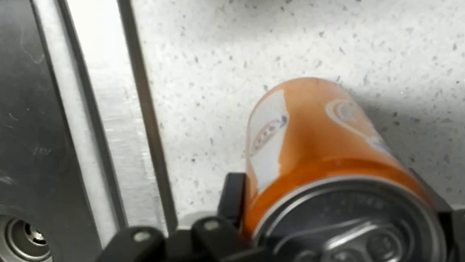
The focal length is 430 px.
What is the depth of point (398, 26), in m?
0.20
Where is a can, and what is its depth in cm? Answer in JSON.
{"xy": [339, 210], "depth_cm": 12.4}
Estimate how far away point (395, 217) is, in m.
0.12
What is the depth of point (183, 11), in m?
0.20
